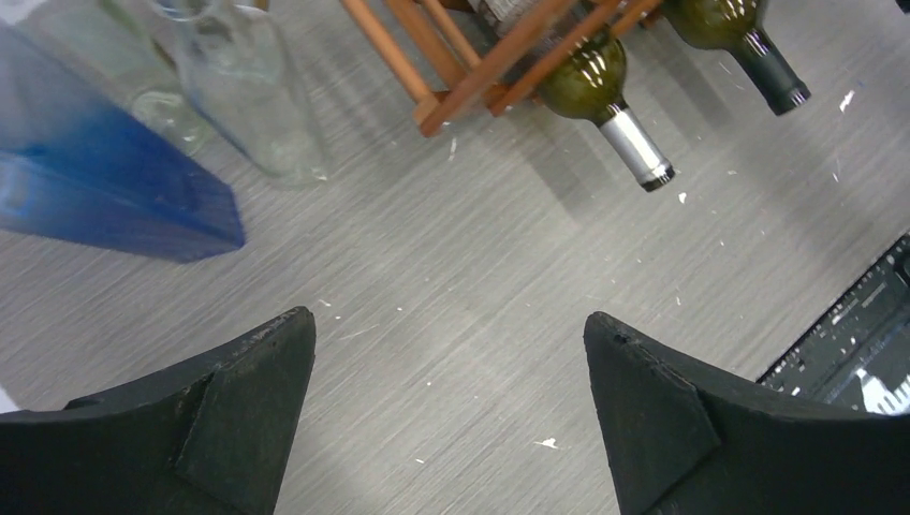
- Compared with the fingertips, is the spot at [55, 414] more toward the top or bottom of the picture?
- bottom
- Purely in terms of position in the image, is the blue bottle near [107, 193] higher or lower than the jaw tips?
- higher
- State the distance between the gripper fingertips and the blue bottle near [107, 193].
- 18.6 centimeters
